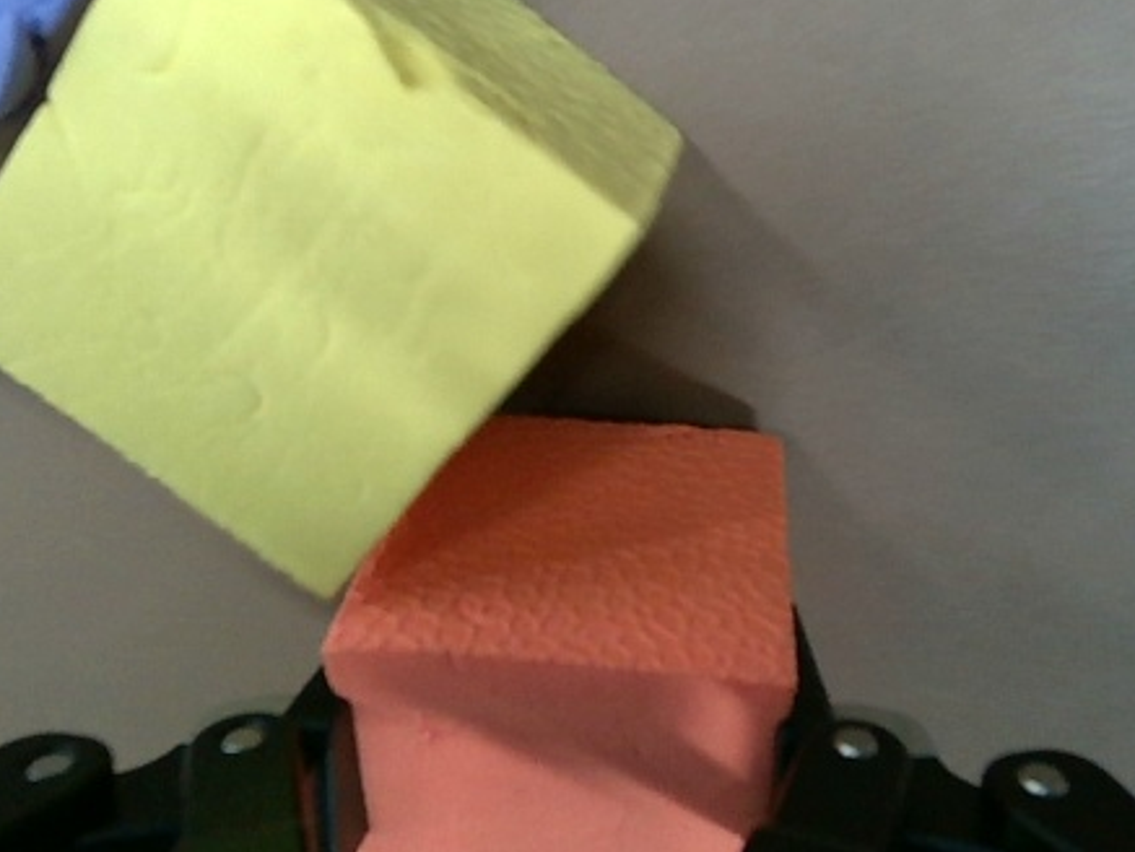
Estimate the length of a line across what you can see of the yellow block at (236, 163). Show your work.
Physical size ≈ 5.9 cm
Edges: (70, 44), (525, 372)
Apparent size = √((525 - 70)² + (372 - 44)²) = 561 px
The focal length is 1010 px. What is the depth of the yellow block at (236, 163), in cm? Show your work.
Depth = focal length · physical size / apparent size = 1010 · 5.9 / 561 = 10.6 cm
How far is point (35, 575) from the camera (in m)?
0.20
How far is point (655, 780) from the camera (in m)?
0.13
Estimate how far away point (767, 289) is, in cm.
16.8
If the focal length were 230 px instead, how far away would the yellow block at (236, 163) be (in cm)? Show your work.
Depth = focal length · physical size / apparent size = 230 · 5.9 / 561 = 2.4 cm
